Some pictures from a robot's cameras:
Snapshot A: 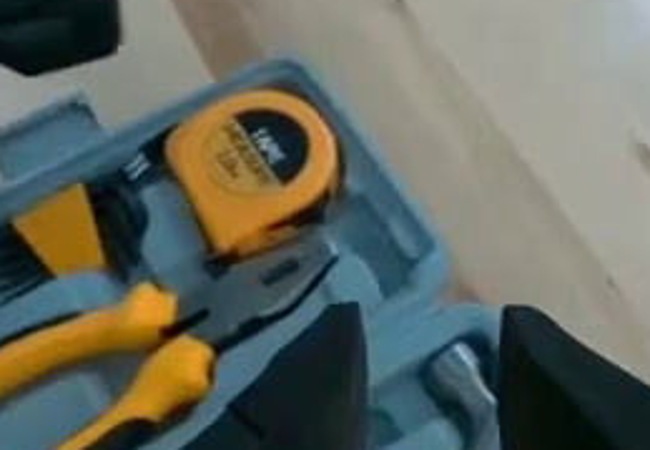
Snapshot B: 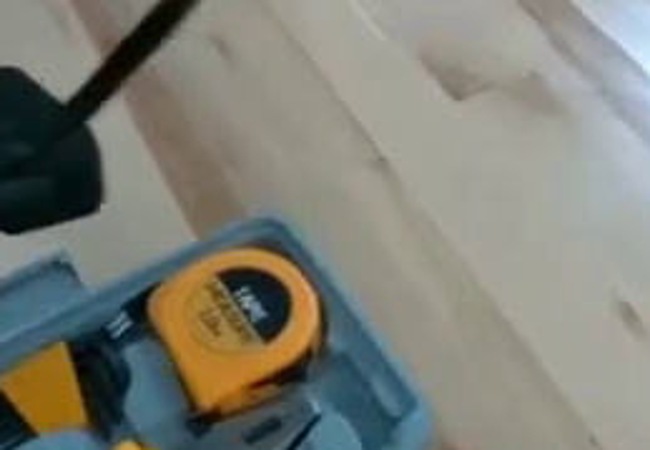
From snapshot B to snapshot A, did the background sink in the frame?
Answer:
no
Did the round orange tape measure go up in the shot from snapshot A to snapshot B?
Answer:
no
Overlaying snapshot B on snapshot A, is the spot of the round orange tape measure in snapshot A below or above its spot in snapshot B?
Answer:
above
